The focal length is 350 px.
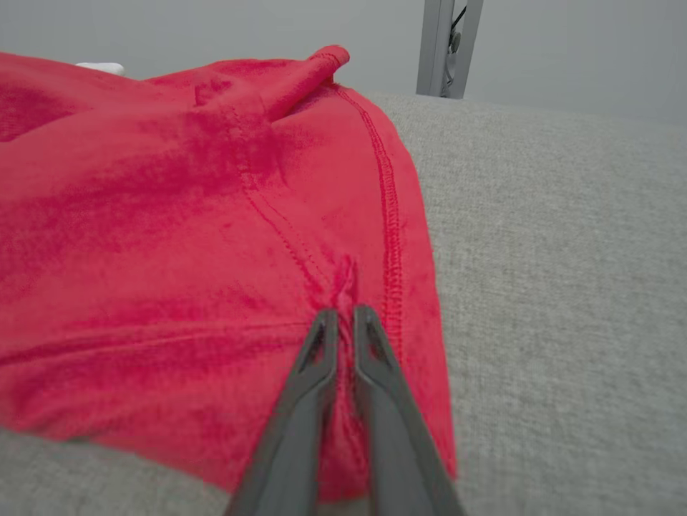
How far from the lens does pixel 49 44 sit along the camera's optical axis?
1.955 feet

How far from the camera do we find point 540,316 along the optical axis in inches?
4.11

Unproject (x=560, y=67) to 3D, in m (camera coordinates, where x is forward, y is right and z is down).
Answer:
(0.440, 0.263, -0.231)

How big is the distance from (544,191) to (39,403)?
18.6cm

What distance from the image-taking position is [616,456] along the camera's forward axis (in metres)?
0.08

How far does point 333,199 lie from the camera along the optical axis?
0.494ft

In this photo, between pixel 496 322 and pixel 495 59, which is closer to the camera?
pixel 496 322

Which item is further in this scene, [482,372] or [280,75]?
[280,75]

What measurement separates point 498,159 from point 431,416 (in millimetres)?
127

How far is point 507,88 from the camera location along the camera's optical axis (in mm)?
477

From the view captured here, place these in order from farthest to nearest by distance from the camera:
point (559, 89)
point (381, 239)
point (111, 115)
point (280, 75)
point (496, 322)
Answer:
point (559, 89), point (280, 75), point (111, 115), point (381, 239), point (496, 322)

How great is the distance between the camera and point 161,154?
0.15 m

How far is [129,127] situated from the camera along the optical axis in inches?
5.88

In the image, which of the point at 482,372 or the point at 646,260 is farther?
the point at 646,260

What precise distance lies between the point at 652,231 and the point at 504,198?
5.3 centimetres

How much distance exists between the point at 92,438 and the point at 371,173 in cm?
13.6

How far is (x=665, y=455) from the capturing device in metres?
0.08

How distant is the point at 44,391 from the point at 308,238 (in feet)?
0.29

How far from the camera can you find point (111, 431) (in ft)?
0.29

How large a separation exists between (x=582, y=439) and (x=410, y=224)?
83 mm

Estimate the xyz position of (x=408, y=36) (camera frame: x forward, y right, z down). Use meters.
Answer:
(0.460, 0.081, -0.275)

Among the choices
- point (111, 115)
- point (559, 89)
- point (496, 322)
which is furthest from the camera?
point (559, 89)

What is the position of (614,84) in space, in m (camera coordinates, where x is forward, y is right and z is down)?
(0.432, 0.326, -0.208)
